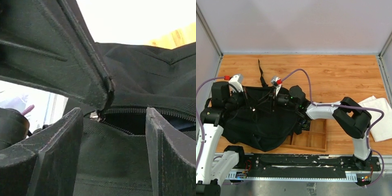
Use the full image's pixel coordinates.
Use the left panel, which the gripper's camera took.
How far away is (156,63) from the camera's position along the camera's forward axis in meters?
0.349

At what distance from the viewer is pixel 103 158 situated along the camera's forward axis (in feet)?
0.620

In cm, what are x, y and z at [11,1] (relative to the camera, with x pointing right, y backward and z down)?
(-4.7, -13.4, -5.3)

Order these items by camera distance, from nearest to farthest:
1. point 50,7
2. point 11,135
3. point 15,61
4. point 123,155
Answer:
point 50,7, point 15,61, point 123,155, point 11,135

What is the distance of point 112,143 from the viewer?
0.599 feet

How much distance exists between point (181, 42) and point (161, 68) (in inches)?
5.95

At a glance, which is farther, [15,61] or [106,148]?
[106,148]

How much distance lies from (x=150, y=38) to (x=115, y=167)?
0.398 m

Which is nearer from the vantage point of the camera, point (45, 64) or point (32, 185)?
point (32, 185)

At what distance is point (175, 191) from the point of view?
6.9 centimetres

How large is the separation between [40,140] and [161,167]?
0.160 feet

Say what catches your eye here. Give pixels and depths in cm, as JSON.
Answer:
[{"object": "part-open zipper slit", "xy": [180, 122], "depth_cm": 20.1}]

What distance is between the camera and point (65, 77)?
0.477ft

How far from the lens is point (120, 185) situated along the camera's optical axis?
188 mm

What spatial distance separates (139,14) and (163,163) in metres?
0.492

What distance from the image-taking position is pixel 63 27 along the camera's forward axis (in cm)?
12.8

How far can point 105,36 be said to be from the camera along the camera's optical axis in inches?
22.69

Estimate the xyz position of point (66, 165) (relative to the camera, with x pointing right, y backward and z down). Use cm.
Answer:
(-1.4, -11.4, 3.1)
